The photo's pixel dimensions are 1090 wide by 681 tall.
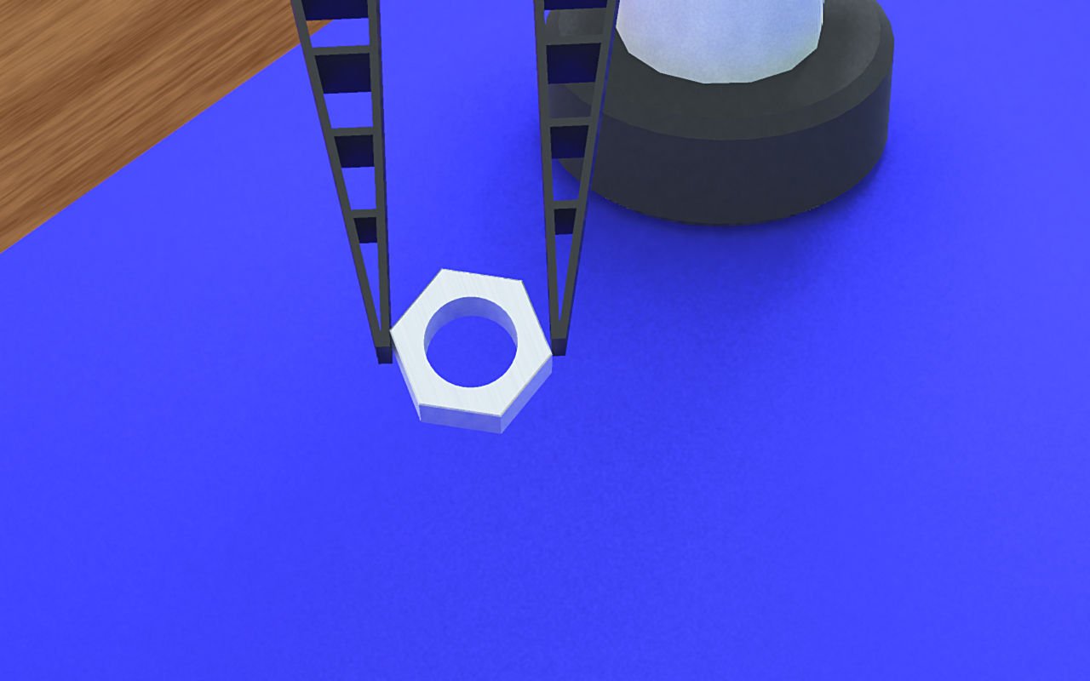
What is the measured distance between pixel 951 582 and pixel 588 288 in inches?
5.50

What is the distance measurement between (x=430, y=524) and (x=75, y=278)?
0.13m

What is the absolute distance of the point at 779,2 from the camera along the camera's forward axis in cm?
95.6

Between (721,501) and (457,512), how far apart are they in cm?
6.4

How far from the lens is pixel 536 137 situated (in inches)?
39.67

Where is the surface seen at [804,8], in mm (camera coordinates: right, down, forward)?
(68, -87, 964)

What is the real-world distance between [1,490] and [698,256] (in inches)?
7.68

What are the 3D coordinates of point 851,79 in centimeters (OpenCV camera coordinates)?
(8.0, -6.8, 96.8)

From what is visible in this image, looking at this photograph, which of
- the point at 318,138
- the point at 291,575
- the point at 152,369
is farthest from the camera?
the point at 318,138

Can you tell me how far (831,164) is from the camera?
971 mm

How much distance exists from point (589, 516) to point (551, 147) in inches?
8.58

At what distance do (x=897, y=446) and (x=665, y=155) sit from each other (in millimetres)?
106

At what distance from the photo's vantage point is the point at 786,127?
0.96 metres

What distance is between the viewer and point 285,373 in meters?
0.93

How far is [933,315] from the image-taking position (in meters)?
0.95

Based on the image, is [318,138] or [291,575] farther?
[318,138]

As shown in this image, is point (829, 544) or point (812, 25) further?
point (812, 25)

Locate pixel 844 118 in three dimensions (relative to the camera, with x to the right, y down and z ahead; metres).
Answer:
(0.078, -0.058, 0.965)

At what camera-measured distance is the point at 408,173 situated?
3.264 ft

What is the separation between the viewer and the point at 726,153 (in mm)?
957

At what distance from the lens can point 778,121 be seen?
3.137ft

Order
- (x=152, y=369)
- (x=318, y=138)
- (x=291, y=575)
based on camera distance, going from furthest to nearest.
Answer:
(x=318, y=138), (x=152, y=369), (x=291, y=575)
